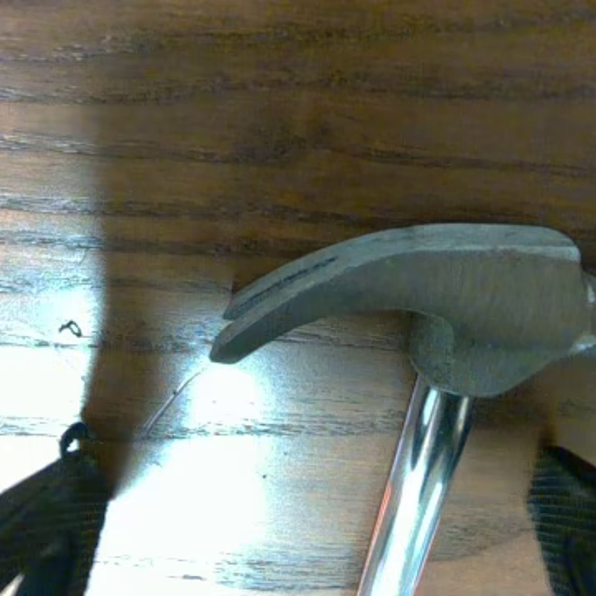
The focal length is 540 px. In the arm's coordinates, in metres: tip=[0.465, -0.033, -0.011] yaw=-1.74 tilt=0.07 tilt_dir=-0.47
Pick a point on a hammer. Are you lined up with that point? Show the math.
Hammer: at (510, 308)
Going straight down, the gripper lands at: (311, 484)
Error right in the picture ≈ 0.026 m
Error up in the picture ≈ 0.040 m
Picture right, in the arm's axes = (cos(yaw), sin(yaw)) = (cos(-1.74), sin(-1.74)) = (-0.168, -0.986)
Picture up, in the arm's axes = (-sin(yaw), cos(yaw)) = (0.986, -0.168)
Move = error right * picture right + error up * picture up = 0.026 * (-0.168, -0.986) + 0.040 * (0.986, -0.168) = (0.035, -0.032) m
Target = tip + move = (0.465, -0.033) + (0.035, -0.032) = (0.500, -0.065) m
Length of the move = sqrt(0.035^2 + (-0.032)^2) = 0.047 m
Lined up (within 0.02 m)? 0.047 >= 0.02, so no
